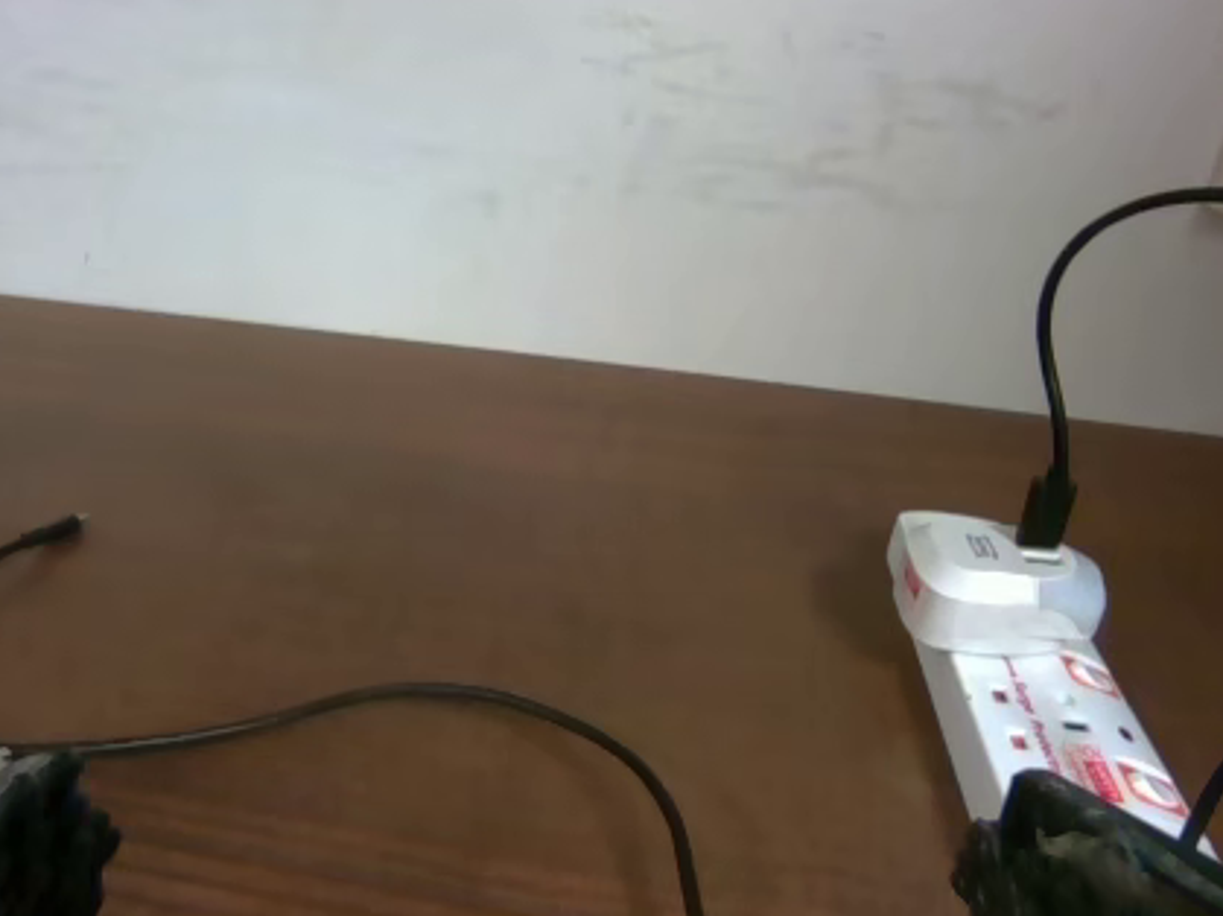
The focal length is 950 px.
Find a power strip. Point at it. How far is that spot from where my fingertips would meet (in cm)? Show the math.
Where the fingertips would meet: pixel (547, 808), depth ≈ 9.5 cm
Power strip: pixel (996, 599), depth ≈ 34.5 cm
Forward = object depth - fingertip depth = 34.5 - 9.5 = 25.0 cm
Right of the fingertips ≈ 16.4 cm
Down from the fingertips ≈ 1.6 cm
Straight-line distance = √(forward² + right² + down²) = √(25.0² + 16.4² + 1.6²) = 29.9 cm
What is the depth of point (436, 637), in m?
0.38
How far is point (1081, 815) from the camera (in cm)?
8.0
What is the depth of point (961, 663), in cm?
34.7
